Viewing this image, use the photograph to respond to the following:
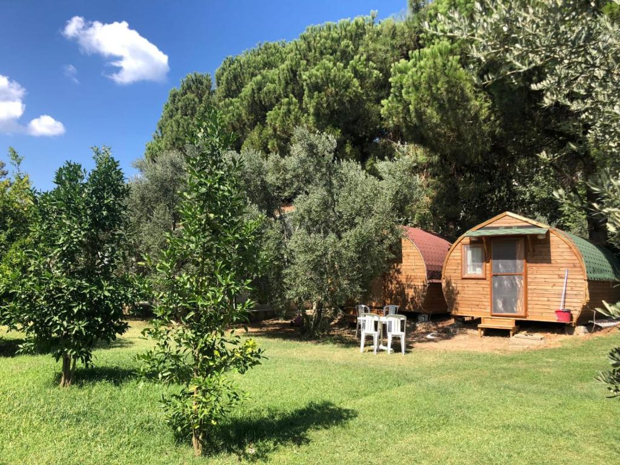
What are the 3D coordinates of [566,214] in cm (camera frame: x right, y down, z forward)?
(1357, -95, 2252)

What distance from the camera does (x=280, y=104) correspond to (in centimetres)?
2194

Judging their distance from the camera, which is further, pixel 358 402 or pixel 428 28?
pixel 358 402

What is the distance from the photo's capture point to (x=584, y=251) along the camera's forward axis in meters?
13.4

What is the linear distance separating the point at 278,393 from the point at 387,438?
2.41 m

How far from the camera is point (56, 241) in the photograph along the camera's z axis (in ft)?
21.6

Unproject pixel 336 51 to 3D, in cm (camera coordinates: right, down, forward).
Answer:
(136, -939, 2203)

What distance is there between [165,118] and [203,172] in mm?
30653

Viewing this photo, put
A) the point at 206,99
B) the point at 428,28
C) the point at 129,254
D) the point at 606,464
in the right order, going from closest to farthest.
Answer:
1. the point at 428,28
2. the point at 606,464
3. the point at 129,254
4. the point at 206,99

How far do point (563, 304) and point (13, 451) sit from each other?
13854 mm

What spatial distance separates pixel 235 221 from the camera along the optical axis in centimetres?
486

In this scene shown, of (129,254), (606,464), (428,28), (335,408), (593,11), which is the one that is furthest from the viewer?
(129,254)

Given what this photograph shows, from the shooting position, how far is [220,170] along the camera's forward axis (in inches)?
191

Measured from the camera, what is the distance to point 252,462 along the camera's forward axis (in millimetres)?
4367

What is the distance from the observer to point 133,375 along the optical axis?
7438mm

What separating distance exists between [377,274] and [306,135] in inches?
219

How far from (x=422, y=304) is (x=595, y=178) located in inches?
606

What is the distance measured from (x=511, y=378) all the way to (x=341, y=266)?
6.06 metres

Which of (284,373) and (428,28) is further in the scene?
(284,373)

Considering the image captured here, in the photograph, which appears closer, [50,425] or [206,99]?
[50,425]

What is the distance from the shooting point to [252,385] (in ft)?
24.4

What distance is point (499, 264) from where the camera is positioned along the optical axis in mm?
14242

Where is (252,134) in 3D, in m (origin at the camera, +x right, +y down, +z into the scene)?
(-3.05, -5.15, 22.42)
